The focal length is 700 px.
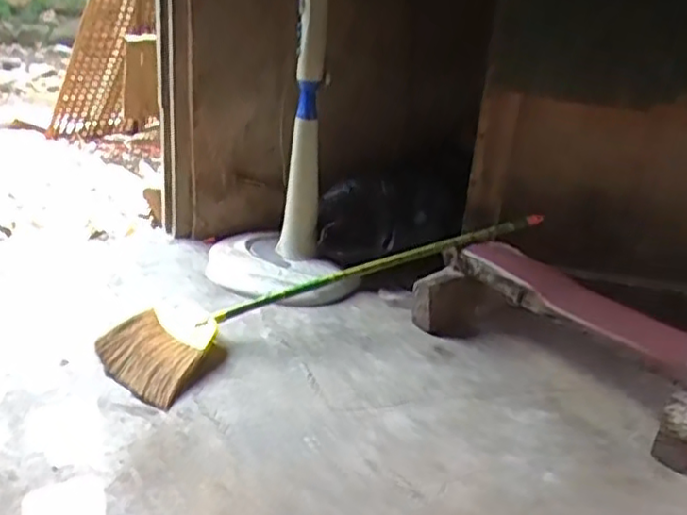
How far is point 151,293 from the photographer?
5.085ft

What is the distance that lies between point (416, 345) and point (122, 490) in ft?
2.182

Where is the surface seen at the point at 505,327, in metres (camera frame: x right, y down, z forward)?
(0.334, 0.145, 1.435)

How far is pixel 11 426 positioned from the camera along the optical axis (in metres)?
1.088

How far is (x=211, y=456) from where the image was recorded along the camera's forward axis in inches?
41.54

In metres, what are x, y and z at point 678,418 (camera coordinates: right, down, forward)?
(0.528, 0.253, 1.096)

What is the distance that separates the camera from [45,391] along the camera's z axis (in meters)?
1.173

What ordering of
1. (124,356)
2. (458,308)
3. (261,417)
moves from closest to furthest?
(261,417), (124,356), (458,308)

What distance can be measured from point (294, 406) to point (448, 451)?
26.9 cm

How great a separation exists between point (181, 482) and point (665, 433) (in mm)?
760

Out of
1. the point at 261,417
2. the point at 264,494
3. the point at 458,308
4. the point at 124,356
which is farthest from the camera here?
the point at 458,308

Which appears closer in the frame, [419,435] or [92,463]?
[92,463]

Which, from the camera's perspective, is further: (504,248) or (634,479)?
(504,248)

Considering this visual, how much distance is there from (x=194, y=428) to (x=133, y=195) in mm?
1447

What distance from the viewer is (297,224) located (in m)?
1.593

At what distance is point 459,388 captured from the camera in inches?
51.40

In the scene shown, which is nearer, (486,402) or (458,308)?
(486,402)

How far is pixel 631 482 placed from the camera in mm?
1080

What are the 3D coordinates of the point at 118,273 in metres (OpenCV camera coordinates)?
(-0.538, 0.037, 1.665)

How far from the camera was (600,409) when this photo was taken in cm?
126.7

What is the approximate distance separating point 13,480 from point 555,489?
31.16 inches

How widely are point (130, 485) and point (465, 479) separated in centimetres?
49.3

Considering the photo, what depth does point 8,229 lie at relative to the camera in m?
1.967
